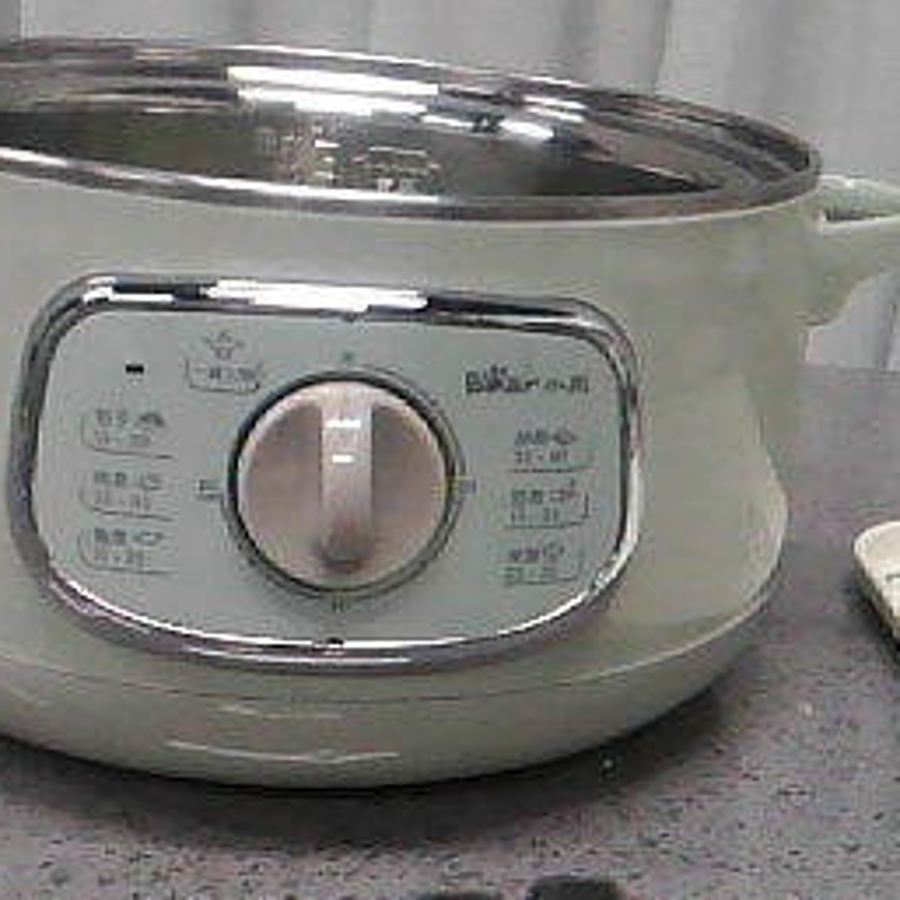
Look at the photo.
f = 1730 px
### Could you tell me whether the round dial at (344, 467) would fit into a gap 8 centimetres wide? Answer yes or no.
yes

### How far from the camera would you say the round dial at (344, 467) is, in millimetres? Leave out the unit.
306

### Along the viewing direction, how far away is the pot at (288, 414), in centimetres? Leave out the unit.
30.8

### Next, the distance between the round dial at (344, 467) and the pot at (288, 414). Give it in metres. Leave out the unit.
0.014

